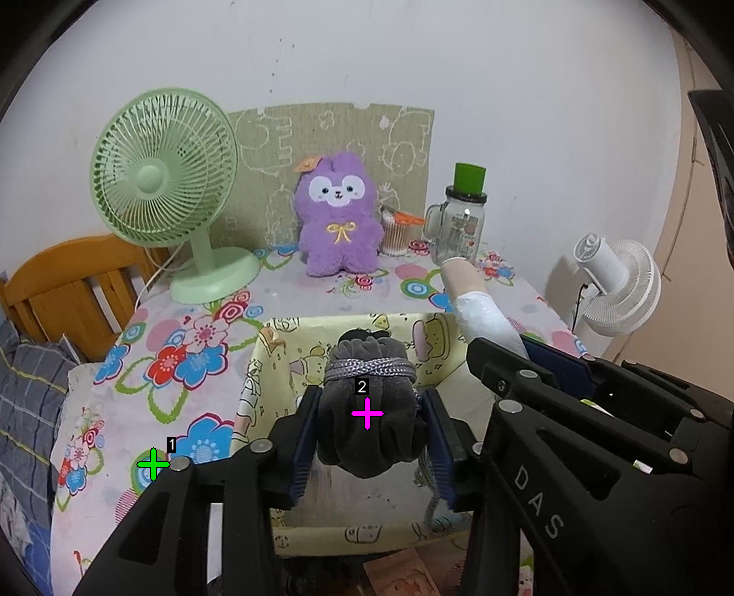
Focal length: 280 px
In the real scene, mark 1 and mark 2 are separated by 25.0cm, point to point.
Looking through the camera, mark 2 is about 9.9cm away.
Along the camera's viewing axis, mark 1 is 18.6cm out.
